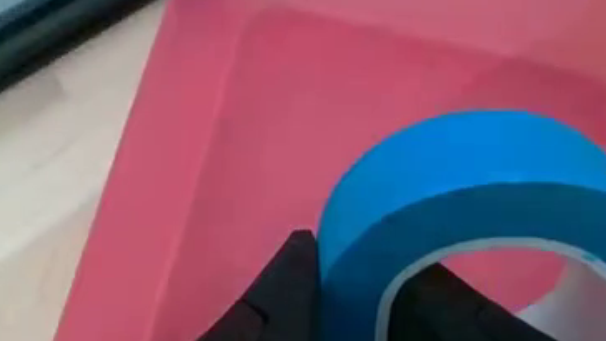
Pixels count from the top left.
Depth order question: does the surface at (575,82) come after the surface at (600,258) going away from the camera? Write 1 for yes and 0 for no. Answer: 1
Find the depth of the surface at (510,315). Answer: 0.071 metres
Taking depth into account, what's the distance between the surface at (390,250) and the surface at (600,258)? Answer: 0.030 metres
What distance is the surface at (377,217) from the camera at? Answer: 0.076 metres
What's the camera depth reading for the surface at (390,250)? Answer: 0.078 metres
